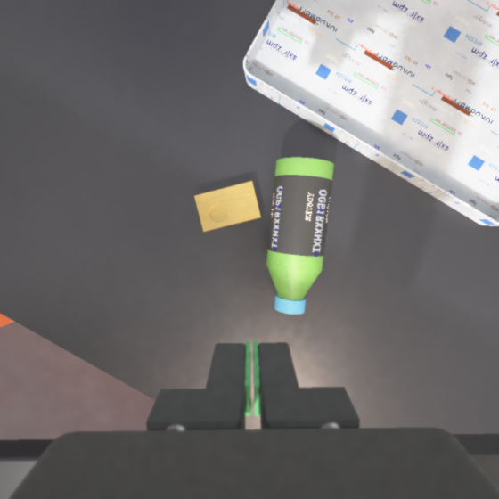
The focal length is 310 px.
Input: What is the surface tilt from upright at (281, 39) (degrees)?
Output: 90
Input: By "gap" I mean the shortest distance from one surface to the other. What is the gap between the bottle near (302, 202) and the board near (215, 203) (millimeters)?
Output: 12
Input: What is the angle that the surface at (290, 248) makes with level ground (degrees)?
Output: 15
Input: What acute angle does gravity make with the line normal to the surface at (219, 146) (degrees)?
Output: 0
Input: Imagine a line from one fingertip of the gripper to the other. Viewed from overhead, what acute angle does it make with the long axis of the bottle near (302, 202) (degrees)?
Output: 84
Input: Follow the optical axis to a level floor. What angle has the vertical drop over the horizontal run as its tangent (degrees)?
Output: 83
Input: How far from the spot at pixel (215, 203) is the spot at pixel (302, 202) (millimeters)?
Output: 95
